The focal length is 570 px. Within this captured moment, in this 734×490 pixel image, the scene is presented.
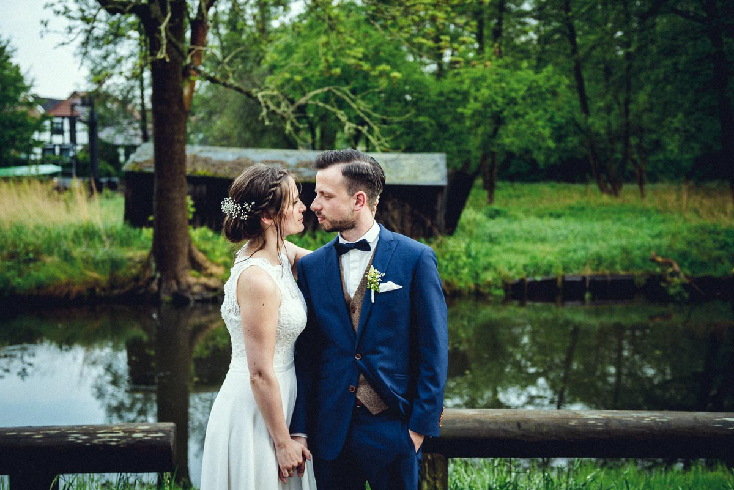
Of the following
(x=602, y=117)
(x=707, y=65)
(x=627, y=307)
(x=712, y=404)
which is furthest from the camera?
(x=602, y=117)

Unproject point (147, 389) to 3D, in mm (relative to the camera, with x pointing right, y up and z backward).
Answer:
(-2544, -1682, -6594)

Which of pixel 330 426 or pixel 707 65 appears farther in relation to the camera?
pixel 707 65

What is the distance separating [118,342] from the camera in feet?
27.3

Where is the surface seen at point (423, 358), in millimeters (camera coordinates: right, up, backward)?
(231, -463, -2324)

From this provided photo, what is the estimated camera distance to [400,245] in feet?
8.02

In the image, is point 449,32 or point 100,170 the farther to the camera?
point 100,170

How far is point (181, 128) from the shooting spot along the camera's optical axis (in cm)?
966

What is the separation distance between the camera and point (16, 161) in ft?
86.2

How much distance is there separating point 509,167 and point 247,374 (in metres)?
37.0

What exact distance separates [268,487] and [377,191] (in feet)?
4.35

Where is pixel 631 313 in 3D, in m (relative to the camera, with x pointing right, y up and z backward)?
(4.92, -1.27, -10.56)

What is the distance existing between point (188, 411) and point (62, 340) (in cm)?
346

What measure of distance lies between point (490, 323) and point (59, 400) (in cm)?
648

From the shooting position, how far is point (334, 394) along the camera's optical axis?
237 centimetres

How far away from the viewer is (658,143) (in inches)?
1265

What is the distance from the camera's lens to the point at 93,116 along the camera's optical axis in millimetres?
19203

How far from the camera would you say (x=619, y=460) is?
18.0 feet

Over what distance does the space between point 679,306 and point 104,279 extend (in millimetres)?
10921

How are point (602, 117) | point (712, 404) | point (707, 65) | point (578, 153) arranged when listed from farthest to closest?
point (578, 153) > point (602, 117) > point (707, 65) > point (712, 404)

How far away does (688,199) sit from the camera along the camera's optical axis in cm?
1942

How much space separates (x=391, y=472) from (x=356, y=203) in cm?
112

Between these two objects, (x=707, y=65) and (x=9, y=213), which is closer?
(x=9, y=213)
